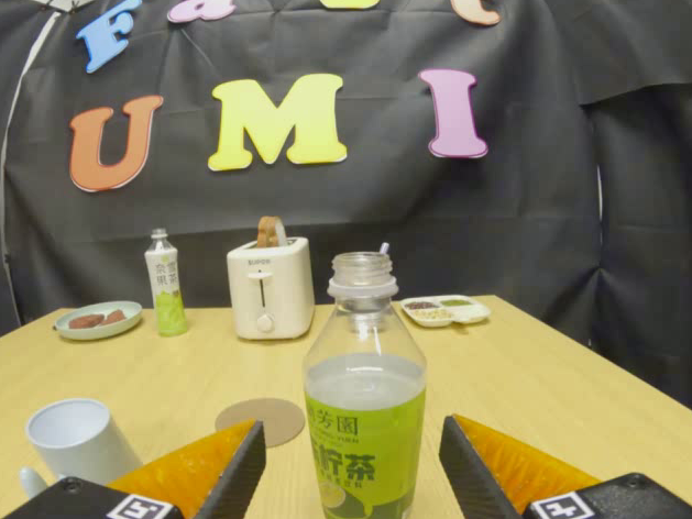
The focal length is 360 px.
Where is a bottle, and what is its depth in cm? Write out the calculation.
Position in the image: (362, 368)
Opposite edges: (306, 397), (424, 397)
Span in pixels = 424 − 306 = 118 px
Real span ≈ 5.4 cm
Distance = focal length × real span ÷ span in pixels = 360 × 5.4 ÷ 118 = 16.5 cm
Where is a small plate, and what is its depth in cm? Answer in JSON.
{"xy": [103, 308], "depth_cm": 68.4}
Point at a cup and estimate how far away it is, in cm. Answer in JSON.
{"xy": [84, 445], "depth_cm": 13.8}
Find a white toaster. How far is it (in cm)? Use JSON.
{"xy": [270, 269], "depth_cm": 52.6}
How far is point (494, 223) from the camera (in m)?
0.854
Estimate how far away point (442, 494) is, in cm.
21.5
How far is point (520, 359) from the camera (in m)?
0.442
